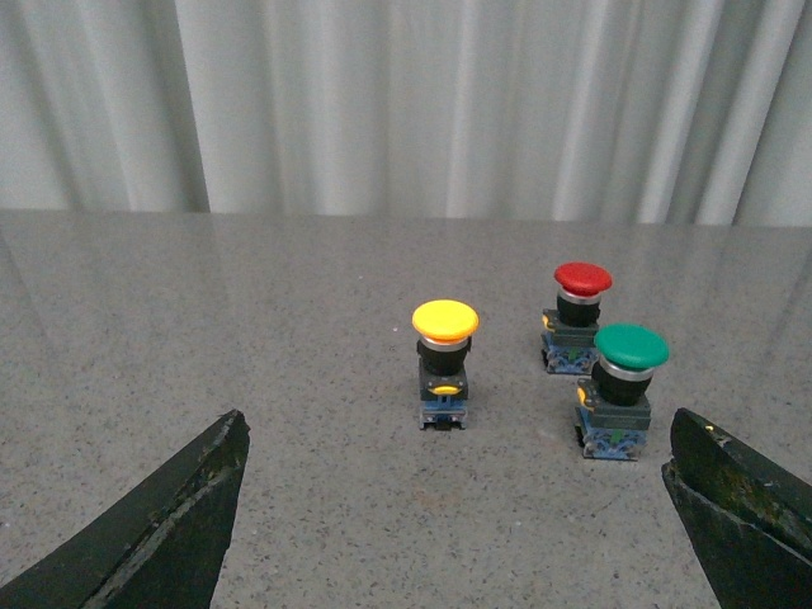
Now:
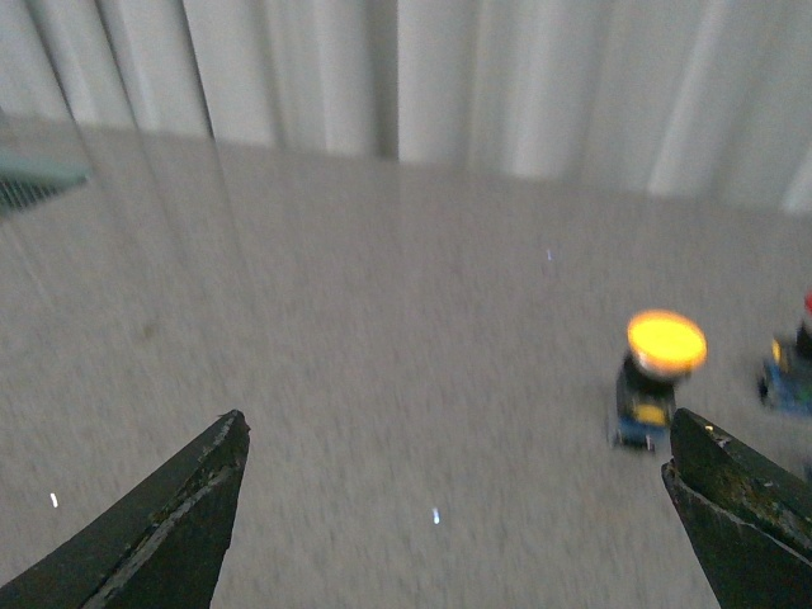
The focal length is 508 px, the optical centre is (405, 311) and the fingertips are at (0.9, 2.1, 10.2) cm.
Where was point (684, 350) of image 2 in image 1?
[461, 325]
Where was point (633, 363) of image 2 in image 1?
[423, 347]
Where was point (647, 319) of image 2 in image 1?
[428, 304]
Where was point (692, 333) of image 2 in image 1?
[465, 310]
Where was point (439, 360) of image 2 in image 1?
[254, 388]
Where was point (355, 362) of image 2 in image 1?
[164, 405]
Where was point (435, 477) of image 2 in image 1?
[253, 493]
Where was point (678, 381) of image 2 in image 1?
[464, 356]
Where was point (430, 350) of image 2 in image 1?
[245, 380]
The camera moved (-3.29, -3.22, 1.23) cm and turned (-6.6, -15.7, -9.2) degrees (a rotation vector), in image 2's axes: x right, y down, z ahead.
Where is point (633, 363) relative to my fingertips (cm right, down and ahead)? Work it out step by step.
In image 1: (423, 347)
Lens distortion: small
Without the rotation = (423, 347) rotated by (6.6, 15.7, 9.2) degrees = (565, 303)
Shift in x = 565 − 633 = -68 px
Pixels from centre = 565 − 405 = 160 px
Depth = (focal length × move right − pixels from centre × move ahead) ÷ shift = (508 × (-3.29) − 160 × 1.23) ÷ (-68) = (-1671.32 − 196.8) ÷ (-68) = -1868.12 ÷ (-68) = 27.5 cm
Right of the camera = (x − centre x) × depth ÷ focal length = (633 − 405) × 27.5 ÷ 508 = 12.3 cm
Down from the camera = (y − centre y) × depth ÷ focal length = (363 − 311) × 27.5 ÷ 508 = 2.8 cm
From the fingertips = (right, down, depth) − fingertips = (12.3, 2.8, 27.5) − (0.9, 2.1, 10.2) = (11.4, 0.7, 17.3) cm
Is that point where the fingertips would close? no
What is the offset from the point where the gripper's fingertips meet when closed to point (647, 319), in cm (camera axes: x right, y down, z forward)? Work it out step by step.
In image 1: (428, 304)
Lens distortion: small
Without the rotation = (428, 304) rotated by (6.6, 15.7, 9.2) degrees = (579, 259)
Shift in x = 579 − 647 = -68 px
Pixels from centre = 579 − 405 = 174 px
Depth = (focal length × move right − pixels from centre × move ahead) ÷ shift = (508 × (-3.29) − 174 × 1.23) ÷ (-68) = (-1671.32 − 214.02) ÷ (-68) = -1885.34 ÷ (-68) = 27.7 cm
Right of the camera = (x − centre x) × depth ÷ focal length = (647 − 405) × 27.7 ÷ 508 = 13.2 cm
Down from the camera = (y − centre y) × depth ÷ focal length = (319 − 311) × 27.7 ÷ 508 = 0.4 cm
From the fingertips = (right, down, depth) − fingertips = (13.2, 0.4, 27.7) − (0.9, 2.1, 10.2) = (12.3, -1.7, 17.5) cm
Is that point where the fingertips would close? no
